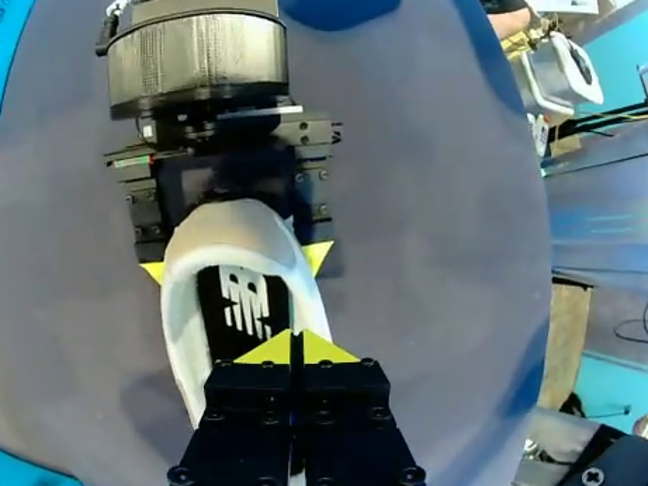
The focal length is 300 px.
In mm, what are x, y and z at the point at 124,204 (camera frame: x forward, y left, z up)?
(199, 160, 28)

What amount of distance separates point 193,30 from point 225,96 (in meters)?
0.025

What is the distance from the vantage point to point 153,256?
0.153 metres

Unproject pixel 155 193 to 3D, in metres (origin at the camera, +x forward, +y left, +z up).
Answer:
(0.146, 0.094, 0.027)

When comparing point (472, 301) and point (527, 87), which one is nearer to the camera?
point (472, 301)

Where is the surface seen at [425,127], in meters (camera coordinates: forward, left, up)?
(0.259, -0.099, 0.109)

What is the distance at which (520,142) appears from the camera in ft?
0.958

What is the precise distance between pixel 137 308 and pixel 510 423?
487 mm

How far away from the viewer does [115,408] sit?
0.197 metres

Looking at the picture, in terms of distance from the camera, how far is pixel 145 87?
0.067 metres

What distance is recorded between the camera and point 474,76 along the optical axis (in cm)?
27.6

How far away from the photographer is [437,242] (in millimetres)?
263

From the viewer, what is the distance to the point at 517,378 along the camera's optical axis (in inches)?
11.94

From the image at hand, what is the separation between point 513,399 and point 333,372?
1.260 ft

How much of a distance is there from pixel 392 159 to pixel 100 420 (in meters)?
0.382

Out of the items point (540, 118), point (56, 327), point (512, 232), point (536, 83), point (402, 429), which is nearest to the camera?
point (56, 327)

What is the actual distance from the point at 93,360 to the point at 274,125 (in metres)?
0.253

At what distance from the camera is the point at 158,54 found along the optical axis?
64 millimetres

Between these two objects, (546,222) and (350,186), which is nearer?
(350,186)

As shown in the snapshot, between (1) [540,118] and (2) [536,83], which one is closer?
(1) [540,118]

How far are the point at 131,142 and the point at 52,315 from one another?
179 millimetres

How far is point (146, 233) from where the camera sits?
0.497 feet

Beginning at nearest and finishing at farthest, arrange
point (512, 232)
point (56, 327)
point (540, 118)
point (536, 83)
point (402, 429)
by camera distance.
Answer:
point (56, 327) → point (402, 429) → point (512, 232) → point (540, 118) → point (536, 83)
